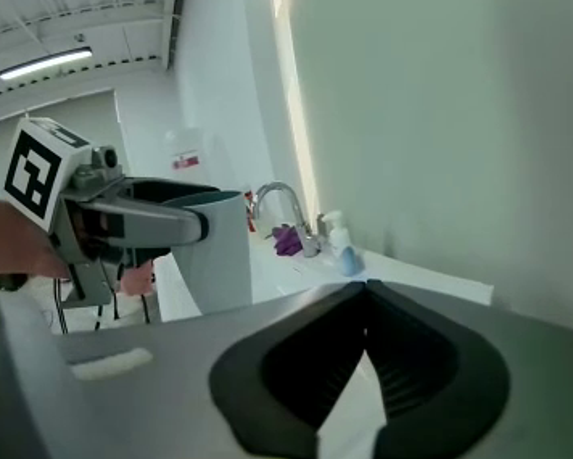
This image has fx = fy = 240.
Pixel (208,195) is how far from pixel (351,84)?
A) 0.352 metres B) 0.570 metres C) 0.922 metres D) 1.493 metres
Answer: B)
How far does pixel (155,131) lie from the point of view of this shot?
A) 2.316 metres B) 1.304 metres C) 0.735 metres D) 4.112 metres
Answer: D)
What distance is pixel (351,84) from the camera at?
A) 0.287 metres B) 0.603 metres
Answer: B)
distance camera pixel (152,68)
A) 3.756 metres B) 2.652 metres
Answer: A)
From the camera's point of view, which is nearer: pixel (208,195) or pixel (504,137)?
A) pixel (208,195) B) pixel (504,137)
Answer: A)
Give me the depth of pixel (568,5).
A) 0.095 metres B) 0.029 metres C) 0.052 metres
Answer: A)
